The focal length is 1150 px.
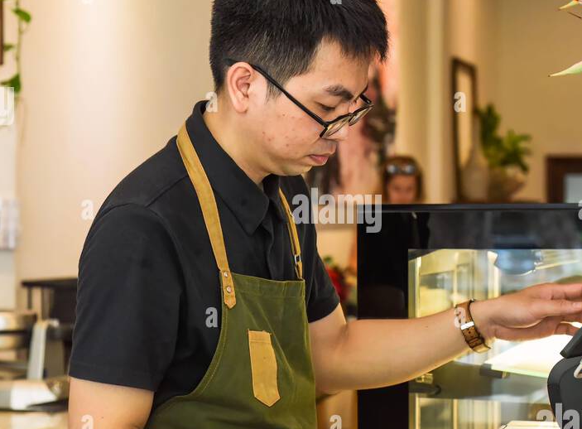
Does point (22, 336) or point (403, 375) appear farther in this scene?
point (22, 336)

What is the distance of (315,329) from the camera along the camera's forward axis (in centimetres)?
196

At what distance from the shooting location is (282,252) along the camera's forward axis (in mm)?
1783

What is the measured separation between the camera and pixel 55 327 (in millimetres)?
3135

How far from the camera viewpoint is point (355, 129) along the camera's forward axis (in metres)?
6.05

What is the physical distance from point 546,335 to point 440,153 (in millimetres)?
6368

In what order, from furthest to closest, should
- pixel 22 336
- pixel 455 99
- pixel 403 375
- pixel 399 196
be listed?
pixel 455 99, pixel 399 196, pixel 22 336, pixel 403 375

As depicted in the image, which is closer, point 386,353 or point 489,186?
point 386,353

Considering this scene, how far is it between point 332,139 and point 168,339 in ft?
1.31

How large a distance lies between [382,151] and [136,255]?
5.13 m

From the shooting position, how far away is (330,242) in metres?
5.96

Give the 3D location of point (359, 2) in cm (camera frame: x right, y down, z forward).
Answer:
(10, -30, 161)

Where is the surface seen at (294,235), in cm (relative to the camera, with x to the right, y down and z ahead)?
(1, 3, 184)

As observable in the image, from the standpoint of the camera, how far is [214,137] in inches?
67.7

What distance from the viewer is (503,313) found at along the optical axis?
1.69 metres

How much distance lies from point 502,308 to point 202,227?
0.46m

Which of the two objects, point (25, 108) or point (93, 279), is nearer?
point (93, 279)

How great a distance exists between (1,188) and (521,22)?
307 inches

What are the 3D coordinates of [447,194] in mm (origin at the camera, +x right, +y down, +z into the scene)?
(1129, -146, 8259)

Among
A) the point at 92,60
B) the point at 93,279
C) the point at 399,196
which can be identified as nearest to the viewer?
the point at 93,279

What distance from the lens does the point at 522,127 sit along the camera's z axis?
34.4ft

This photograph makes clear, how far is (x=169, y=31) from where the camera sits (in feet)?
14.3

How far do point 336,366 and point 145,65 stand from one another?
252 centimetres
